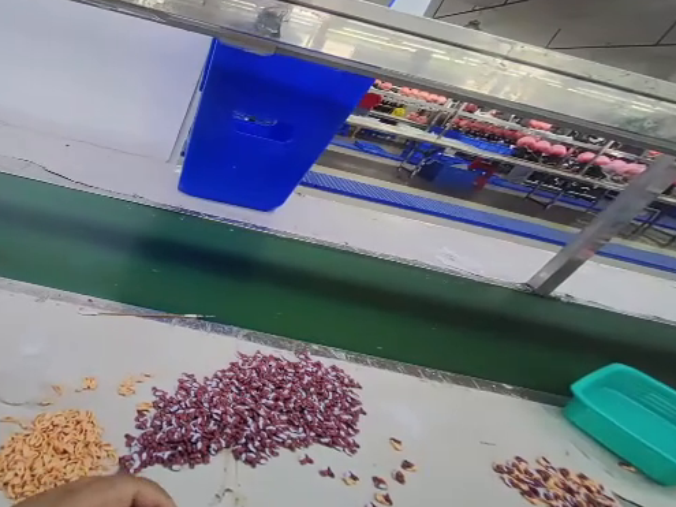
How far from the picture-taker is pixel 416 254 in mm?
1165

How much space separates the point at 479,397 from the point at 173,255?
54.3 centimetres

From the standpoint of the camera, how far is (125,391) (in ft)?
1.380

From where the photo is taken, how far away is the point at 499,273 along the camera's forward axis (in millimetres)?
1272

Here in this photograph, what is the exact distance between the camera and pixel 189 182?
0.969 meters

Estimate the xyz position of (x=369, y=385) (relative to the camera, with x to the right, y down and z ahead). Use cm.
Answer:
(3.0, 21.5, 61.1)

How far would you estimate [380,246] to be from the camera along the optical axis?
43.94 inches

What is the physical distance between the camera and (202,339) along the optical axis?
0.537 m

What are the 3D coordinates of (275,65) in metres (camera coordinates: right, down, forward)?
(-0.117, -0.500, 0.830)

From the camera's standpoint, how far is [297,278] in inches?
34.17

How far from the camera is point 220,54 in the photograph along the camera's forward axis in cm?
78.1

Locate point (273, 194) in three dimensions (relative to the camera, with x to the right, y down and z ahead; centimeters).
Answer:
(-15.7, -19.3, 107.1)

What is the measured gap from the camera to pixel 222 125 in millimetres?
894
